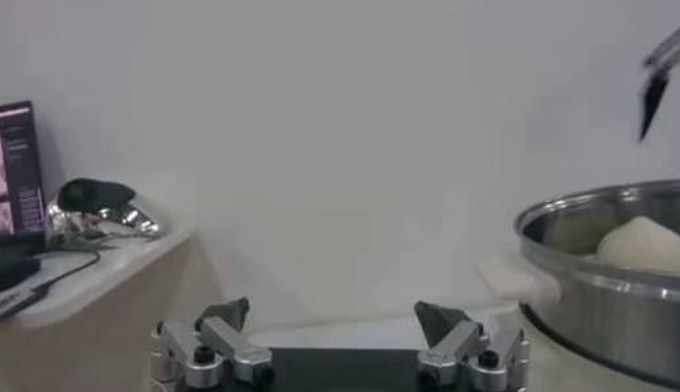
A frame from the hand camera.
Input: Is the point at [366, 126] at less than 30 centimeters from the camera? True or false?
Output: false
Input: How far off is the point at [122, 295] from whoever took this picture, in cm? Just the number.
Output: 77.2
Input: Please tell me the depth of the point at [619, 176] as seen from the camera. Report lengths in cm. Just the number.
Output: 70.3
